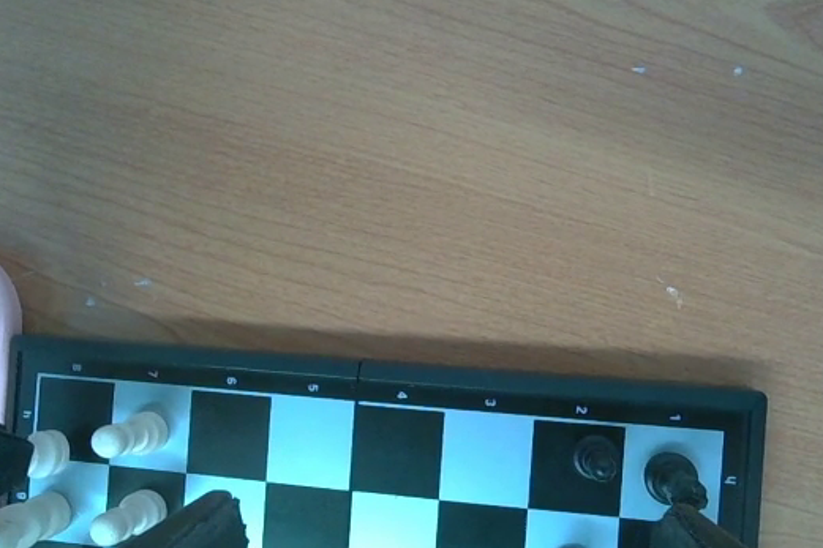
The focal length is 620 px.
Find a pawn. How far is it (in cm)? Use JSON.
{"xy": [141, 509], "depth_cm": 22.3}
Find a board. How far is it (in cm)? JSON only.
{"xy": [411, 496], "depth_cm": 22.2}
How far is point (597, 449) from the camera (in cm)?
20.8
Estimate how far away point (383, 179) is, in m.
0.24
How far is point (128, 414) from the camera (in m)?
0.23
